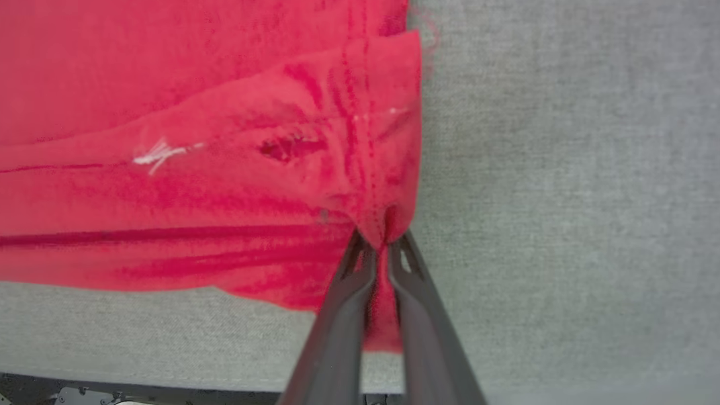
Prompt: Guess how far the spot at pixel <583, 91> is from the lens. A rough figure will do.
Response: Depth: 10 cm.

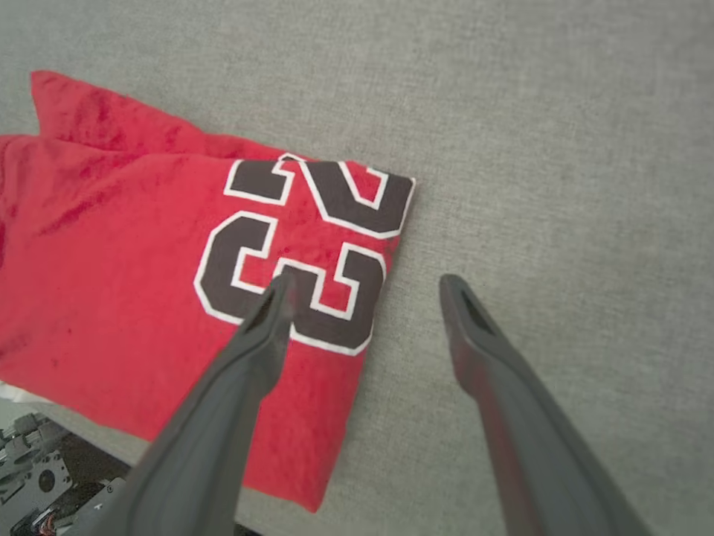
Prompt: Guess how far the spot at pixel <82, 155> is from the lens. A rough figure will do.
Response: Depth: 18 cm.

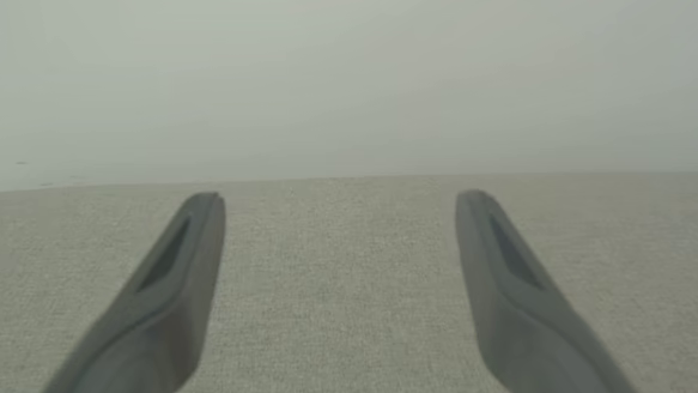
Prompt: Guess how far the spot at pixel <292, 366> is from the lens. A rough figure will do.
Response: Depth: 30 cm.

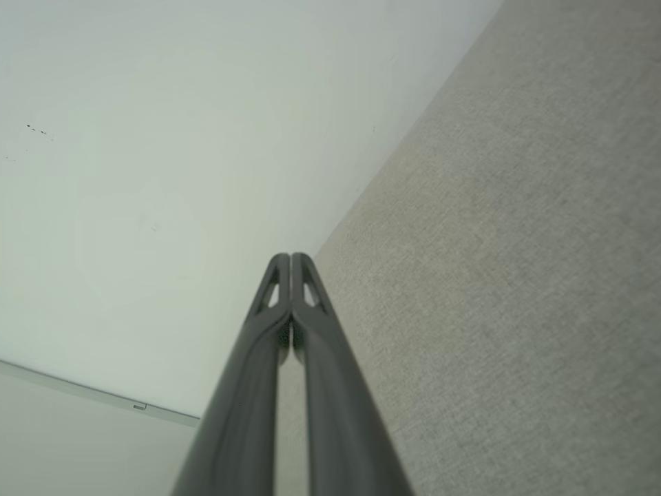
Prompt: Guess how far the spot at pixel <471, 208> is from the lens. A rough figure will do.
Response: Depth: 24 cm.

